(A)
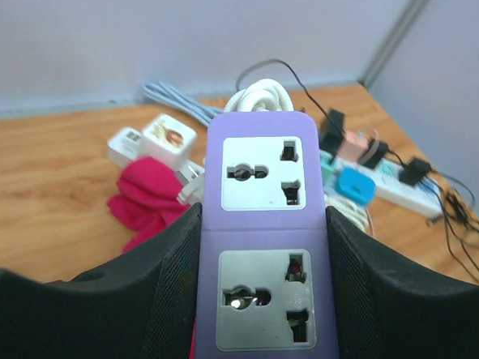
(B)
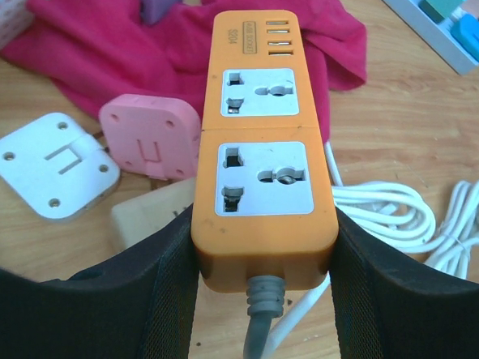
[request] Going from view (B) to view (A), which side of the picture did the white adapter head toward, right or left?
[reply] Right.
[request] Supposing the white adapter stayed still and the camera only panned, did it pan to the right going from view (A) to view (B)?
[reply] Yes.
